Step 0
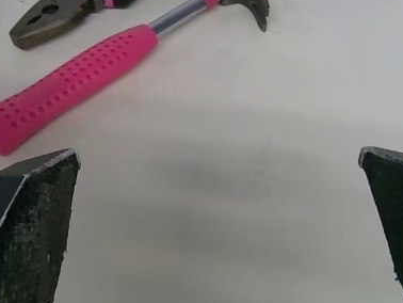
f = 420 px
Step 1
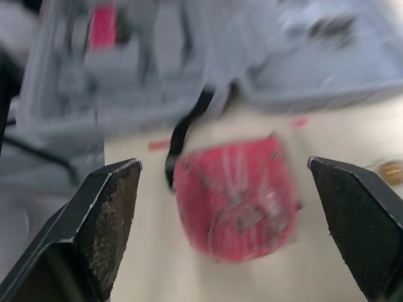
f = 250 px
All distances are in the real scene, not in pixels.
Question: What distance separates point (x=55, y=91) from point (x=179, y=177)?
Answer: ~10.8 cm

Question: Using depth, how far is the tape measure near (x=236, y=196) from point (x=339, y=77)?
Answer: ~10.8 cm

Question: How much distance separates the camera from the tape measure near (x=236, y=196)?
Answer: ~11.5 cm

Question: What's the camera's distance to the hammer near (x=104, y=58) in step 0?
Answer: ~20.2 cm

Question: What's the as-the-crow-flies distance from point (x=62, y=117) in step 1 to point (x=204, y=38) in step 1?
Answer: ~10.7 cm

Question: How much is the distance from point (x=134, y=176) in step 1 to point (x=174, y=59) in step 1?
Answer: ~10.5 cm

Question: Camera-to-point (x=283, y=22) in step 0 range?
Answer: ~23.7 cm

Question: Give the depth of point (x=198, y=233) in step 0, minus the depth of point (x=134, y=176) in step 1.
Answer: 6.7 cm

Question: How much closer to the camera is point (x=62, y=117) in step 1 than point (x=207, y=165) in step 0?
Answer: 3.1 cm

